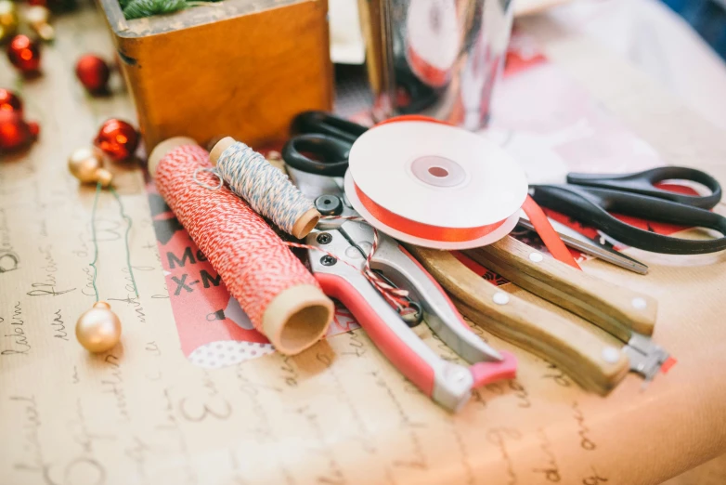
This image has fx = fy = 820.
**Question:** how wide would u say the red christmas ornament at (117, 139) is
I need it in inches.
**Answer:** 1.0 inches

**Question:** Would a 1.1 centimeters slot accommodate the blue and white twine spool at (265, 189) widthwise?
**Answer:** no

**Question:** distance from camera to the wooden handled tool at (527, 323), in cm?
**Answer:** 39.0 centimeters

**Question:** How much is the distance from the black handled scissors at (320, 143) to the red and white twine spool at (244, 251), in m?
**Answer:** 0.106 meters

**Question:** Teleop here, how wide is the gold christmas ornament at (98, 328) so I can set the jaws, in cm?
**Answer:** 2.5 centimeters

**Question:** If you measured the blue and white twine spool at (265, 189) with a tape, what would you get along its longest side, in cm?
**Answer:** 6.1 centimeters

